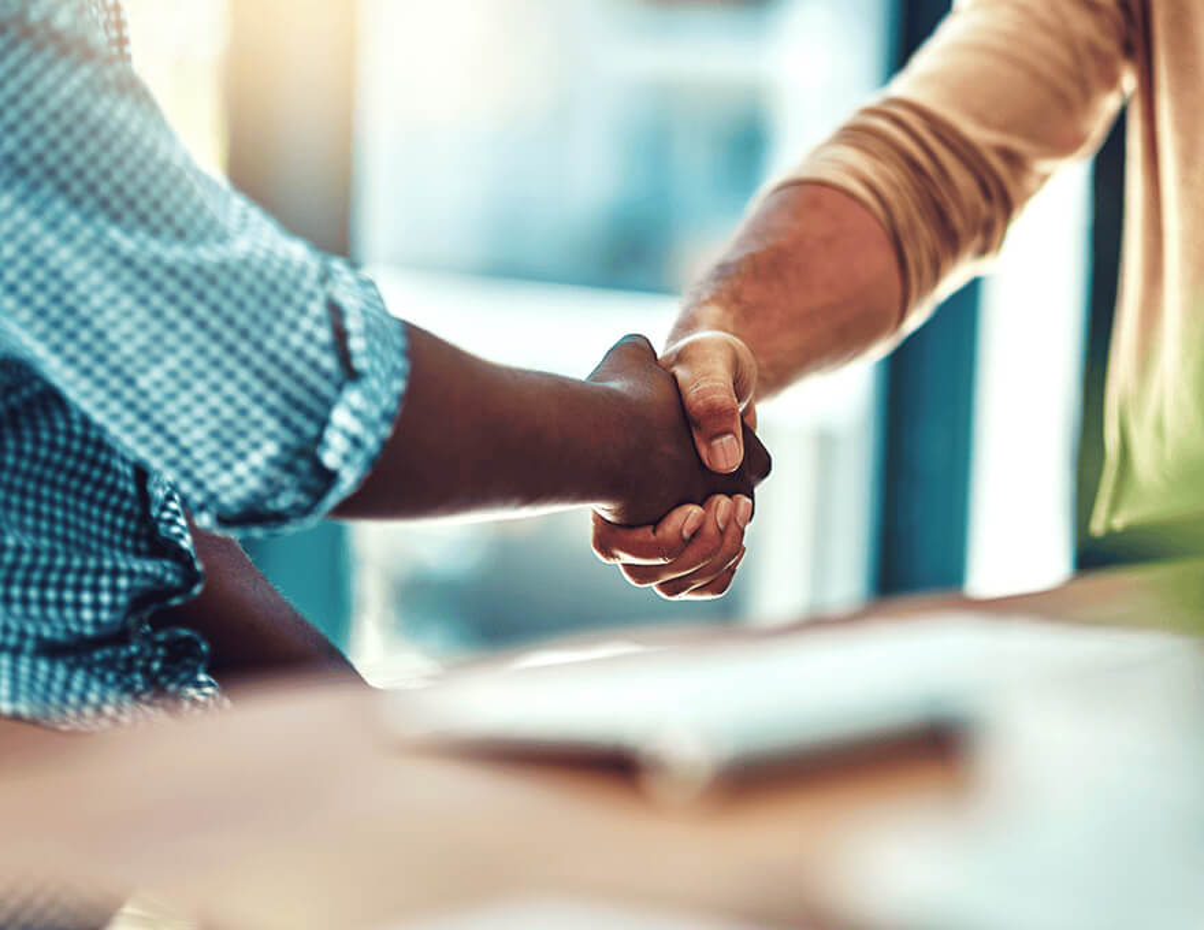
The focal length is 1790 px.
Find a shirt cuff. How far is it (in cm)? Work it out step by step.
Pixel: (349, 406)
Edges: (308, 527), (379, 291)
Size in the image = √((379 − 308)² + (527 − 291)²) = 246 px
Actual size ≈ 13.5 cm
Distance from the camera = focal length × actual size ÷ size in the image = 1790 × 13.5 ÷ 246 = 98.2 cm
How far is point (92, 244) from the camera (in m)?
0.946
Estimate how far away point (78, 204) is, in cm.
94.3
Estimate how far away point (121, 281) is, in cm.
95.1
